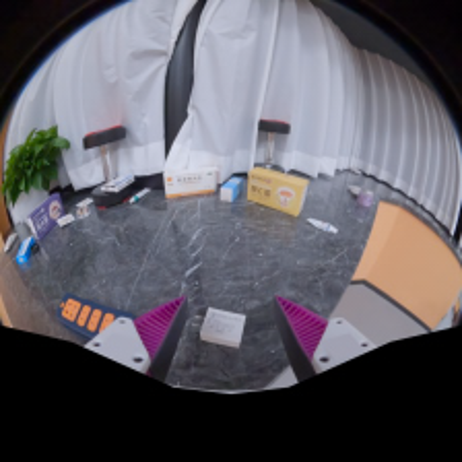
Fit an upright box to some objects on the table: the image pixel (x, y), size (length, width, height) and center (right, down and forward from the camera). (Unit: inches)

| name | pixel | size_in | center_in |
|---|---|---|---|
| small white box | [219, 326] | [2.0, 1.7, 1.1] | [-0.4, 5.2, 8.3] |

